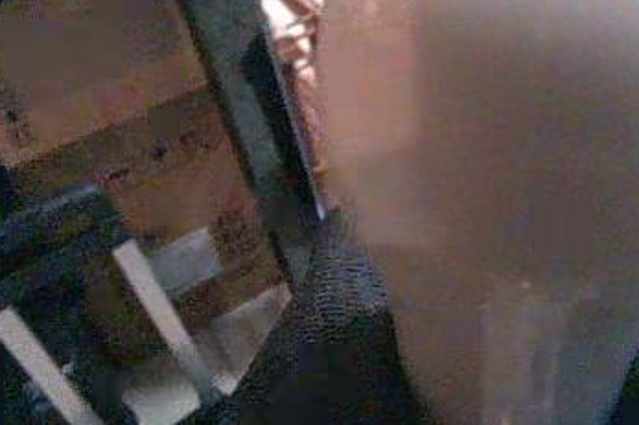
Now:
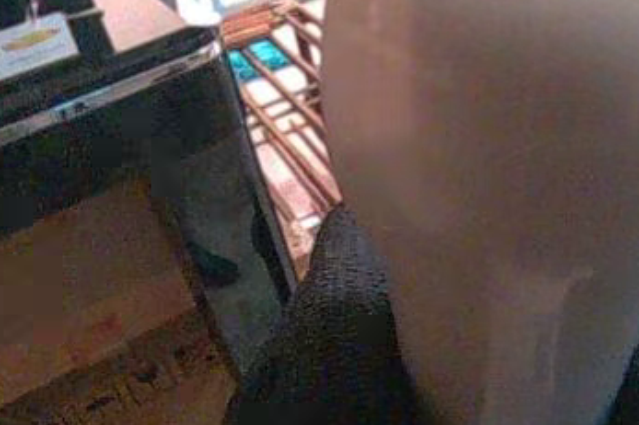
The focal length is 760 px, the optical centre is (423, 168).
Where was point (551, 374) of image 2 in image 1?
on the gripper
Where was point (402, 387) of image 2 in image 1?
on the gripper
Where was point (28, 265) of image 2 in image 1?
[72, 30]
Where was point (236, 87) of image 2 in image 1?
out of view
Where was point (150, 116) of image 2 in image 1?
out of view
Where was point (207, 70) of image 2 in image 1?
out of view
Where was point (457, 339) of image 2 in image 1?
on the gripper
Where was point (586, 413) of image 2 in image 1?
on the gripper
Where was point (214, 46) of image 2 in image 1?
out of view
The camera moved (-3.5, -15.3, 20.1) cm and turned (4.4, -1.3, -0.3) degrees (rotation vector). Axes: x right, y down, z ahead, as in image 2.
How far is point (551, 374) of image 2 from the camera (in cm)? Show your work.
In image 1: it moves with the camera, so can't triangulate
Estimated depth ≈ 5.9 cm
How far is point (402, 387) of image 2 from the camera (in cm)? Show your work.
In image 1: it moves with the camera, so can't triangulate
Estimated depth ≈ 6.6 cm
